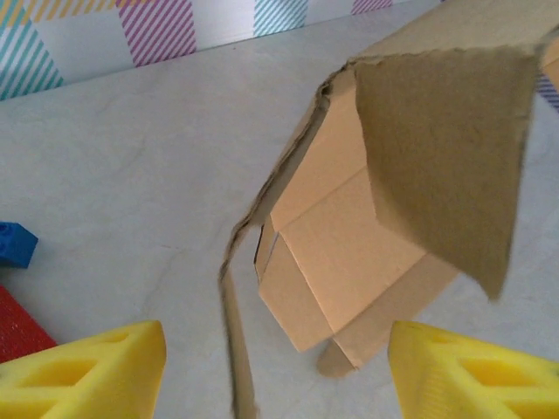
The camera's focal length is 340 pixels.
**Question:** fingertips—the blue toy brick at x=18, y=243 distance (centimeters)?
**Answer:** 31.8 centimeters

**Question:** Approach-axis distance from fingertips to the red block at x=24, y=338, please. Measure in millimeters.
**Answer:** 130 millimeters

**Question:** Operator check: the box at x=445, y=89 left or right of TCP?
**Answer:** Right

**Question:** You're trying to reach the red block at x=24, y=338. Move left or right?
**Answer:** Left

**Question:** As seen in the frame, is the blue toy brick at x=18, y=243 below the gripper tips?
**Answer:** No

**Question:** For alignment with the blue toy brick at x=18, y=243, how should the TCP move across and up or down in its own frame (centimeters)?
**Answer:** 23.3 centimeters left and 9.0 centimeters down

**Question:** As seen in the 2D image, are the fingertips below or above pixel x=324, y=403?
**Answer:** Above

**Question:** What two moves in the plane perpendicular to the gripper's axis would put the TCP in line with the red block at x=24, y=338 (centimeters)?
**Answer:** 19.9 centimeters left and 13.6 centimeters down

